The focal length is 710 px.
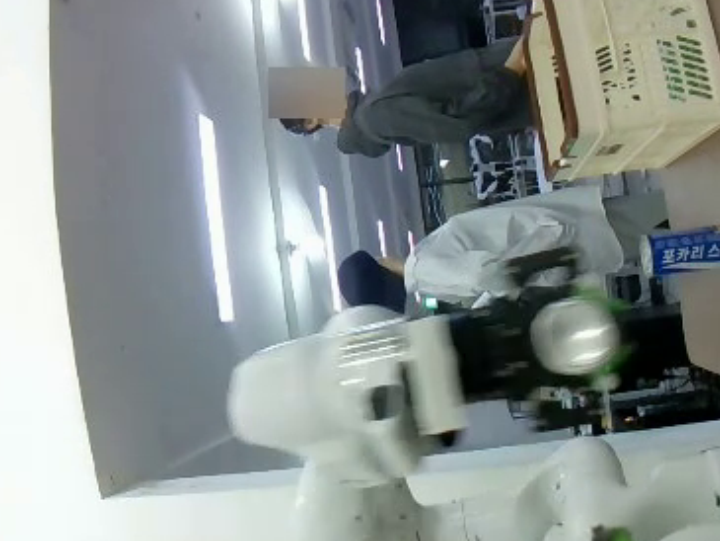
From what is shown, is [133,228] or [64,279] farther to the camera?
[133,228]

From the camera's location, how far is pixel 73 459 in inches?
81.63

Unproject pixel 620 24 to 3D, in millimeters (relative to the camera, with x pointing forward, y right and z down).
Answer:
(773, 302, -299)

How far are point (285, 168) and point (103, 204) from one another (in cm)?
181.8

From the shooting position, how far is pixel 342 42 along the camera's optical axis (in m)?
5.213

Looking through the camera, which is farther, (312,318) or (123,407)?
(312,318)

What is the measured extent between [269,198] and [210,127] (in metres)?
0.717

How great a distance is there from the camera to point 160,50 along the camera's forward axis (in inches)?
114.52

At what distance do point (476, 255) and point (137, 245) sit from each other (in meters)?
1.307

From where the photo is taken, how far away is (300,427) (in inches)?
23.36

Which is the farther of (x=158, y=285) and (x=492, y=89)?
(x=158, y=285)

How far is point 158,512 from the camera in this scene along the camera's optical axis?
2.011m

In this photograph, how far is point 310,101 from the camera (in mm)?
2146

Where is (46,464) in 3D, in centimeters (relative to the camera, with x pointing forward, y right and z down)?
(209.4, -103.0, 60.2)

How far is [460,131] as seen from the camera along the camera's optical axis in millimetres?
1929

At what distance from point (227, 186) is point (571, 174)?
256.3 centimetres

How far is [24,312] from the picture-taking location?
211.8cm

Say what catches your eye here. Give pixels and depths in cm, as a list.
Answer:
- standing can (701, 249): 78.0 cm
